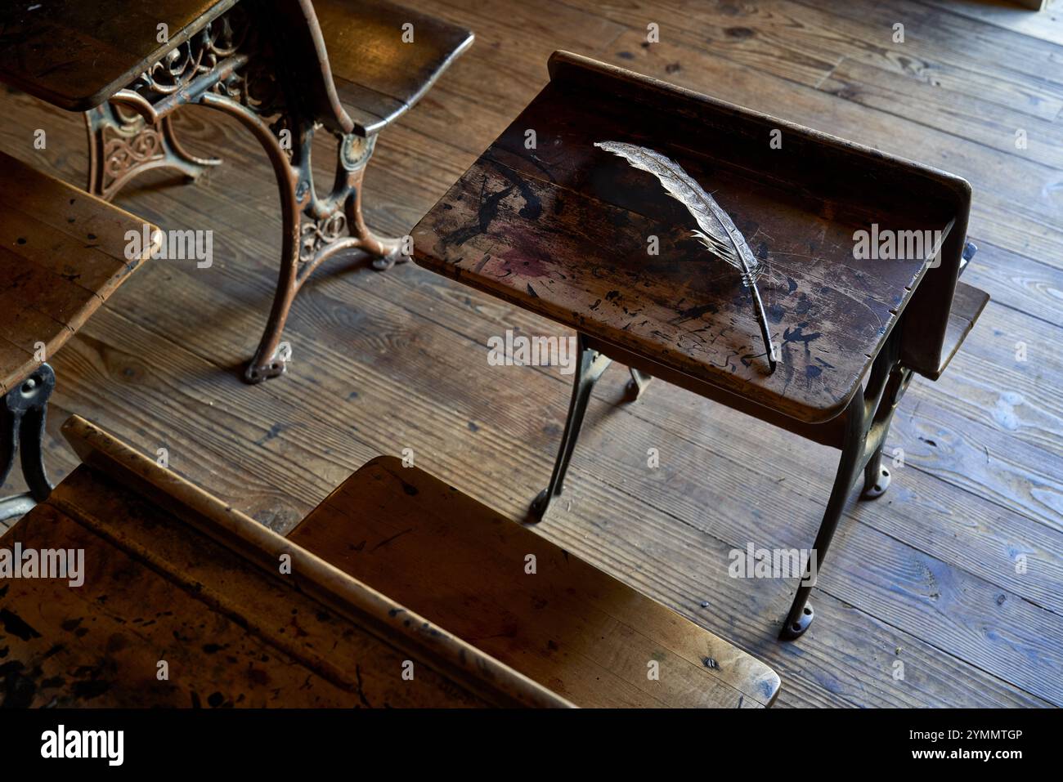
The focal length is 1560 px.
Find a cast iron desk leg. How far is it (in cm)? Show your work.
Location: (573, 423)
Endpoints: (539, 520), (594, 350)
Apparent span = √((594 - 539)² + (520 - 350)²) = 179 px
True span ≈ 23.0 cm
Depth = focal length · true span / apparent span = 1560 · 23.0 / 179 = 200.4 cm
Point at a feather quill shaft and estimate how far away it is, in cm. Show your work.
Location: (705, 218)
Endpoints: (622, 141), (775, 364)
Apparent span = √((775 - 622)² + (364 - 141)²) = 270 px
True span ≈ 29.0 cm
Depth = focal length · true span / apparent span = 1560 · 29.0 / 270 = 167.6 cm
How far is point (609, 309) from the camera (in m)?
1.603
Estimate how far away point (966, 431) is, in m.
2.277
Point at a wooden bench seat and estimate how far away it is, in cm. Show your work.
Location: (518, 601)
Endpoints: (322, 503), (769, 703)
Apparent span = √((769 - 322)² + (703 - 503)²) = 490 px
True span ≈ 49.8 cm
Depth = focal length · true span / apparent span = 1560 · 49.8 / 490 = 158.5 cm
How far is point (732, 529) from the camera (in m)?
2.154
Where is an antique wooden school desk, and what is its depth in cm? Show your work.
Location: (694, 299)
Endpoints: (468, 171), (953, 350)
Apparent span = √((953 - 468)² + (350 - 171)²) = 517 px
True span ≈ 55.7 cm
Depth = focal length · true span / apparent span = 1560 · 55.7 / 517 = 168.1 cm
